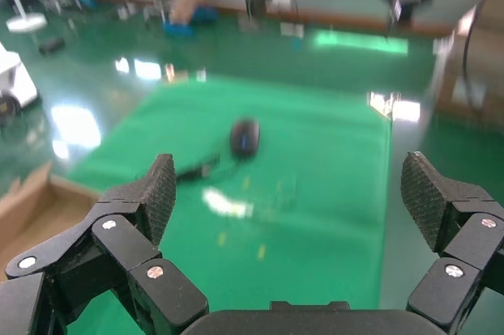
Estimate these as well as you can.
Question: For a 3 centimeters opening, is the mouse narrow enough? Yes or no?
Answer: no

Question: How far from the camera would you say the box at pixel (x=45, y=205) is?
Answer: 60.4 centimeters

